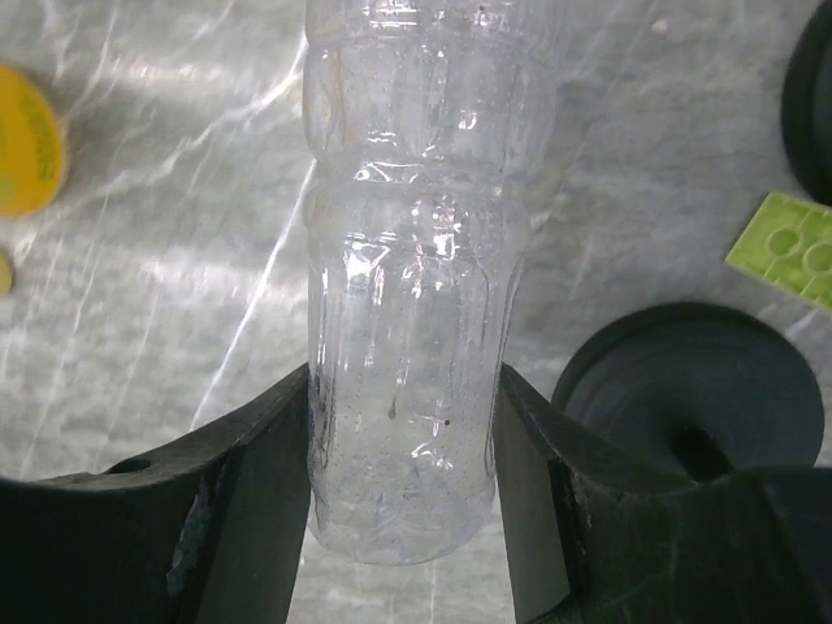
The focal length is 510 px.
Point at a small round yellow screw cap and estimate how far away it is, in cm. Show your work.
Location: (33, 148)
Edge pixels: (33, 85), (33, 211)
Size in pixels = 211 - 85 = 126 px
Real size ~ 5.2 cm
Depth = focal length * real size / size in pixels = 510 * 5.2 / 126 = 21.0 cm
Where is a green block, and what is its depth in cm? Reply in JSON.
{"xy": [784, 247], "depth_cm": 19.2}
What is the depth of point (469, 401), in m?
0.134
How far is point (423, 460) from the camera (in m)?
0.133
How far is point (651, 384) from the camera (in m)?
0.215
